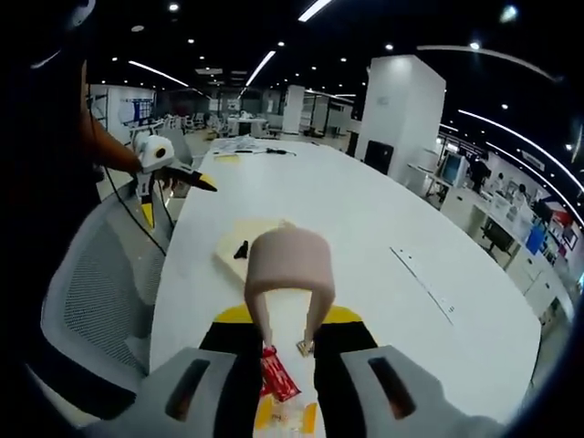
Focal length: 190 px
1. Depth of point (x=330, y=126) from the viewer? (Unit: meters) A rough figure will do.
Depth: 5.98 meters.
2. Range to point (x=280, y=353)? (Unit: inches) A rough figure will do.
Estimated at 9 inches.
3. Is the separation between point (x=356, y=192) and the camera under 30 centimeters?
no
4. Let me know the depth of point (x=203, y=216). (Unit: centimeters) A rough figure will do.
I'd estimate 51 centimeters.
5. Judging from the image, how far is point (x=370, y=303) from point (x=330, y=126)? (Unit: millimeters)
Around 6736 millimeters, point to point.
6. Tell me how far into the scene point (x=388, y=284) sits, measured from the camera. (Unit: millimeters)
Maybe 380 millimeters.
